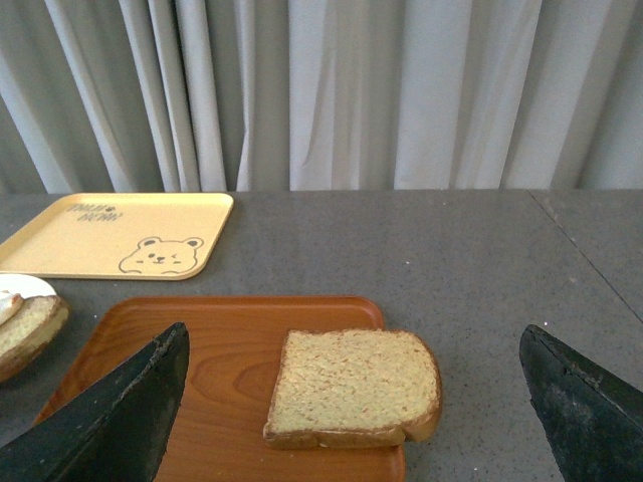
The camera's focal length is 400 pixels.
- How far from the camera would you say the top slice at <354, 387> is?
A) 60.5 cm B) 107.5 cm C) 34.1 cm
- C)
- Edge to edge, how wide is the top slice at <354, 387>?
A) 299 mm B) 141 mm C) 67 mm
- B)
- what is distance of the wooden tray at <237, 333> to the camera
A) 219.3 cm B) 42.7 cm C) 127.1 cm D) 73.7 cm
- B)
